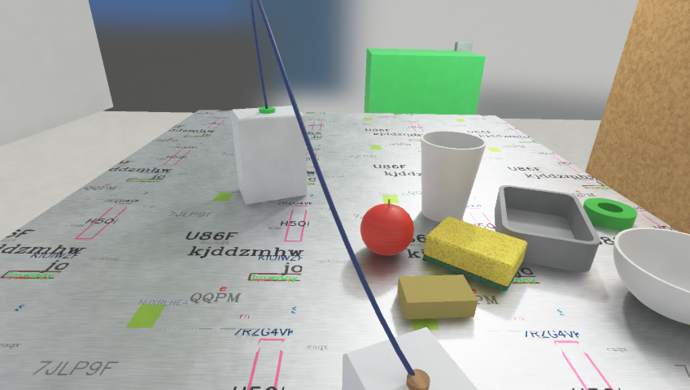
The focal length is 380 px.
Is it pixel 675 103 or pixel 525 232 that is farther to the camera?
pixel 675 103

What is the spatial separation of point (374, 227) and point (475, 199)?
0.253 meters

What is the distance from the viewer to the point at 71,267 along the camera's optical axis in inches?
16.81

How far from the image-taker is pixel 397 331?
350 millimetres

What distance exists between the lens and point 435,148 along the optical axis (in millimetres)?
493

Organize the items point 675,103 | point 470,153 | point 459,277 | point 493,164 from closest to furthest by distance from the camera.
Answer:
point 459,277, point 470,153, point 493,164, point 675,103

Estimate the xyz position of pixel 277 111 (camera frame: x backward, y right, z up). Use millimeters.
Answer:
(-567, -100, 124)

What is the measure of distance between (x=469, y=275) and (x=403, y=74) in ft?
5.807

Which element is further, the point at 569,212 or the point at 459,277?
the point at 569,212

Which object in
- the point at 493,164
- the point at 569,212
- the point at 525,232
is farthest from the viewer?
the point at 493,164

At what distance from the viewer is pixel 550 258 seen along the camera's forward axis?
1.457 ft

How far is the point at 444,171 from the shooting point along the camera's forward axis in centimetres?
50.1

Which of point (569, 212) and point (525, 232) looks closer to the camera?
point (525, 232)

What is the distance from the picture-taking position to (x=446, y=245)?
430 mm

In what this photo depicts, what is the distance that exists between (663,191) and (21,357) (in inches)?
49.15

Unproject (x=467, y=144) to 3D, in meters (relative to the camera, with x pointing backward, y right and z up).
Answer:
(-0.549, 0.177, 0.073)

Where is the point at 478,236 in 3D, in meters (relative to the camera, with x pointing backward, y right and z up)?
(-0.444, 0.155, -0.048)

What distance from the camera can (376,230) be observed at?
432 millimetres

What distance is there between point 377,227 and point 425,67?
1776 mm

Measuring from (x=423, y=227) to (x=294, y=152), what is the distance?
219mm

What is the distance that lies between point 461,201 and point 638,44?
92.2 cm

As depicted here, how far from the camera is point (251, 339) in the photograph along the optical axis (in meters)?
0.338

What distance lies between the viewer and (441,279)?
0.389 metres
